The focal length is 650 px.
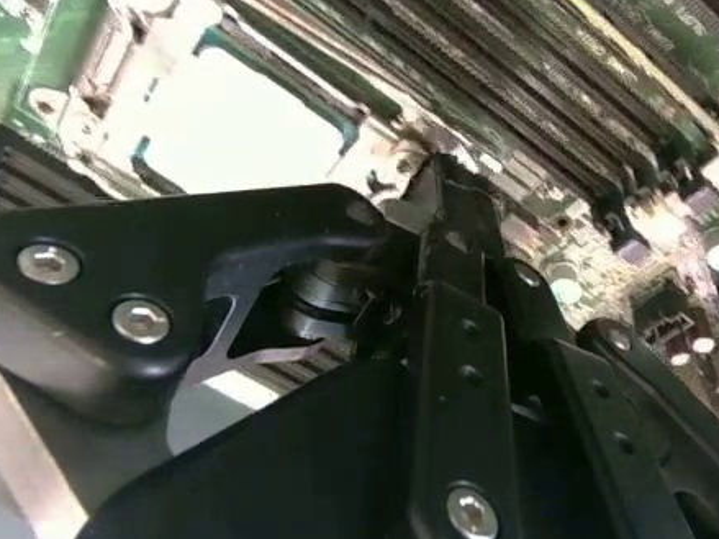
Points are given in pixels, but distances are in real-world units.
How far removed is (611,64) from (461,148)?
0.04 metres

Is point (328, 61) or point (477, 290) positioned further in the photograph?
point (328, 61)

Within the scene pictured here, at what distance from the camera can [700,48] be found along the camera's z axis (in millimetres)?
132

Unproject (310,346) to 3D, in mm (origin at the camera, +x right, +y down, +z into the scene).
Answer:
(-8, 13, 109)

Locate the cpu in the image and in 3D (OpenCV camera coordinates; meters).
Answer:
(238,117), at (-0.029, -0.037, 0.156)

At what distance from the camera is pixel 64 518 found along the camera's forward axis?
66 mm

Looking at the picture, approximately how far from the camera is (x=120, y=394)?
68 mm

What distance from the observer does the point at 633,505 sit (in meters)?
0.07

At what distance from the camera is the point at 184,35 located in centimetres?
14.5

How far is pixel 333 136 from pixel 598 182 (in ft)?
0.21

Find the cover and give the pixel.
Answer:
(133, 20)

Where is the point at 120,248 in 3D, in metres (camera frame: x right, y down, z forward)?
(-0.028, -0.003, 0.079)

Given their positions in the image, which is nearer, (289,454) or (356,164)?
(289,454)

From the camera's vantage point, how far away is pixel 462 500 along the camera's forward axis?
64 millimetres

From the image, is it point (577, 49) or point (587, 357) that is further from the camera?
point (577, 49)

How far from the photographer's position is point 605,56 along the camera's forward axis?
0.14 meters

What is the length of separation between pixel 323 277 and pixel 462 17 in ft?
0.22

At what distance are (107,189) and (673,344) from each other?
166mm

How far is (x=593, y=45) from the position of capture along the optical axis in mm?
134
